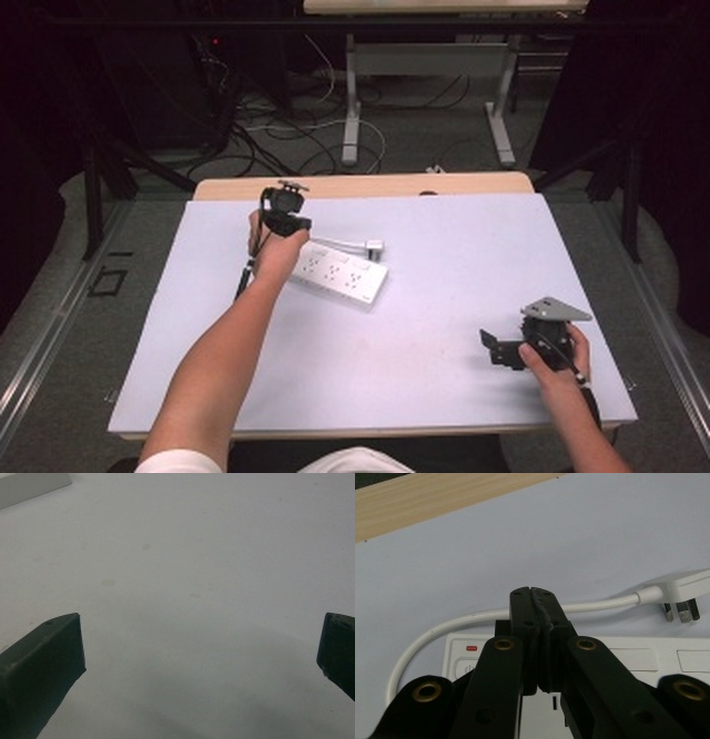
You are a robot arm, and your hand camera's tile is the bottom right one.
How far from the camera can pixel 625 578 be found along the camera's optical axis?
8.25 inches

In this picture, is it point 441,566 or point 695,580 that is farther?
point 441,566

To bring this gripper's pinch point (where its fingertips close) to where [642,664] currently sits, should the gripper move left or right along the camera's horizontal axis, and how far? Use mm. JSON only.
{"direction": "right", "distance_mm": 67}

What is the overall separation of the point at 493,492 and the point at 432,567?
0.125 m

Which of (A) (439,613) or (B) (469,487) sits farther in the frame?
(B) (469,487)

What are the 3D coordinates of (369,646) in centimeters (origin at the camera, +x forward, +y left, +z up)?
(17.4, 12.4, -3.1)

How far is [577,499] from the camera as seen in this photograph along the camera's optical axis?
0.244m

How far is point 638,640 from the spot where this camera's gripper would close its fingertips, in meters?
0.086

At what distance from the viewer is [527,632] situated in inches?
3.20

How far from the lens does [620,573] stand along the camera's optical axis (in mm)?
212

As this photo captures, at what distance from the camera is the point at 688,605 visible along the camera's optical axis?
181mm

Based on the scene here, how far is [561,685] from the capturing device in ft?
0.266

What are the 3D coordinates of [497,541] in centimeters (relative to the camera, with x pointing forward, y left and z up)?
(21.9, 3.2, 5.9)

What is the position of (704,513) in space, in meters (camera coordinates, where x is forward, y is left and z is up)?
(0.243, -0.165, 0.089)

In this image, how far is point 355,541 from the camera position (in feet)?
0.776

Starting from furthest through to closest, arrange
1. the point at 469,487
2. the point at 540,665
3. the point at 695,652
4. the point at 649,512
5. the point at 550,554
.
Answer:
1. the point at 469,487
2. the point at 649,512
3. the point at 550,554
4. the point at 695,652
5. the point at 540,665

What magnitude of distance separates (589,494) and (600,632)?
0.475 ft

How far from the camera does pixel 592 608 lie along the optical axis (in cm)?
17.5

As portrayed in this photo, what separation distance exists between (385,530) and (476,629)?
16.0 cm

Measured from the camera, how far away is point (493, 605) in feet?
0.634

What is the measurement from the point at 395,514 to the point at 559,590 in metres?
0.201

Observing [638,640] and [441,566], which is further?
[441,566]

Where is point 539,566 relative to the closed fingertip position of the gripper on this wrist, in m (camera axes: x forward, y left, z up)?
(0.098, -0.005, 0.036)

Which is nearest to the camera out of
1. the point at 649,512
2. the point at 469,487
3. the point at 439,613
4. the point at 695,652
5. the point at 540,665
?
the point at 540,665

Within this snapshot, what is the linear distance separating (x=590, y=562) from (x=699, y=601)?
0.298 feet

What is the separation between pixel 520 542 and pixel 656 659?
5.59 inches

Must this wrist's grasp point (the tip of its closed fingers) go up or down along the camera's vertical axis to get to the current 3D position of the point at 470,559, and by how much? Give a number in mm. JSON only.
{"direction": "up", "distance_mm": 43}
